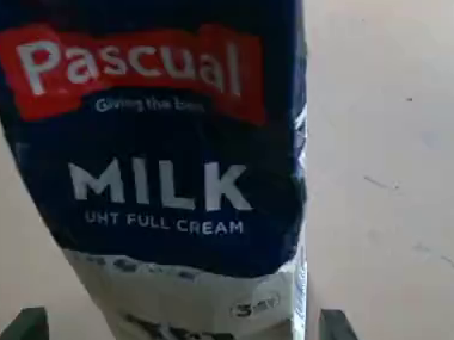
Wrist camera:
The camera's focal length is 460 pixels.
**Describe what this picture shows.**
A dark blue and white Pascual milk carton with a red brand label is seen close up against a plain pale surface, with dark gripper tips at the bottom edge.

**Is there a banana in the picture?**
No, there is no banana in view.

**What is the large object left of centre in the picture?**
It is a carton of Pascual UHT full cream milk.

